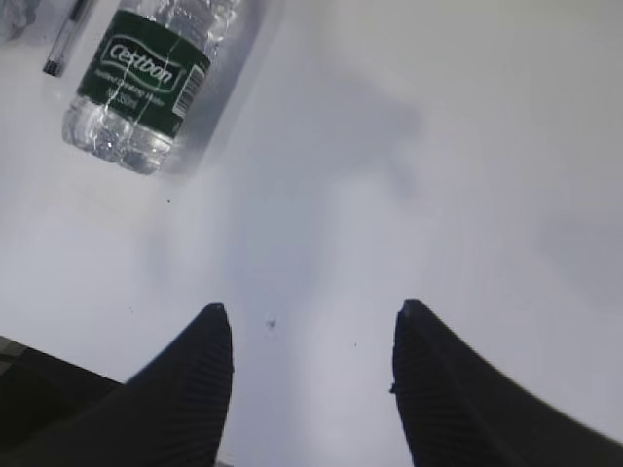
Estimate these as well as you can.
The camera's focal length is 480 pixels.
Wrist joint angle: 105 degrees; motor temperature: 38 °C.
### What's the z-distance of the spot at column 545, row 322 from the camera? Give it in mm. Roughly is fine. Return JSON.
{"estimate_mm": 315}

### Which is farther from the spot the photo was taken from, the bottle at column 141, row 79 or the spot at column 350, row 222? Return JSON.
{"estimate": "spot at column 350, row 222"}

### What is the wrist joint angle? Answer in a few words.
105 degrees

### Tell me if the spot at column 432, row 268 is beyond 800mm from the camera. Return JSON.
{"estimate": false}

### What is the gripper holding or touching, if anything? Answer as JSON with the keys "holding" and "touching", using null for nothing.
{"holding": null, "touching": null}

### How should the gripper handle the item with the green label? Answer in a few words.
Grip gently to avoid crushing it

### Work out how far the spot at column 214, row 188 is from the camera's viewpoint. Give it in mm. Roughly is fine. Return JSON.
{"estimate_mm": 321}

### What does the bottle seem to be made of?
Clear plastic

